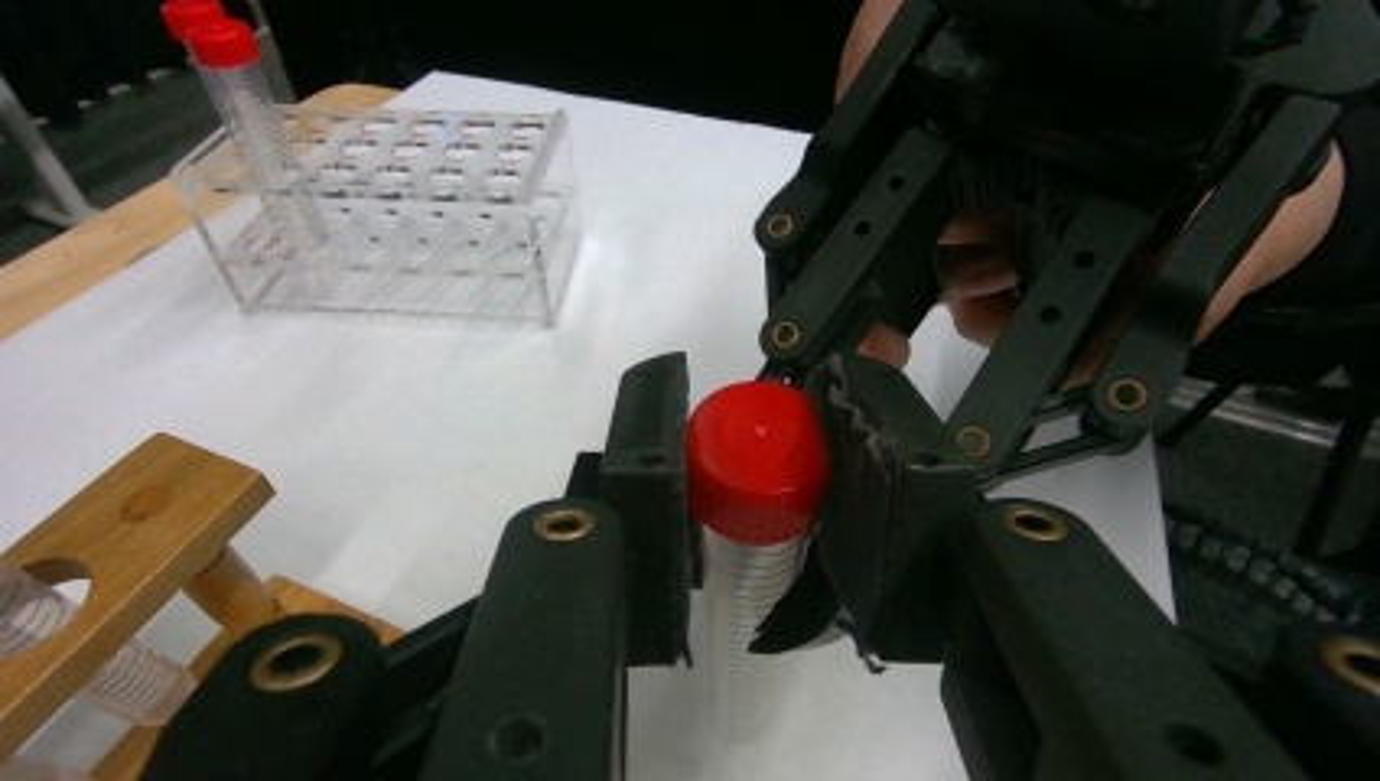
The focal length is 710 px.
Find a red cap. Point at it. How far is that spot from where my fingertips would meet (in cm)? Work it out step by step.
Where the fingertips would meet: pixel (750, 438), depth ≈ 11.4 cm
Red cap: pixel (759, 453), depth ≈ 8.3 cm
Ahead = object depth − fingertip depth = 8.3 − 11.4 = -3.1 cm
Right of the fingertips ≈ -0.1 cm
Down from the fingertips ≈ 0.0 cm
Straight-line distance = √(ahead² + right² + down²) = √((-3.1)² + (-0.1)² + 0.0²) = 3.1 cm
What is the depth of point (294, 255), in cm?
32.9
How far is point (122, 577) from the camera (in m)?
0.150
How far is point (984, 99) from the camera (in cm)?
12.3
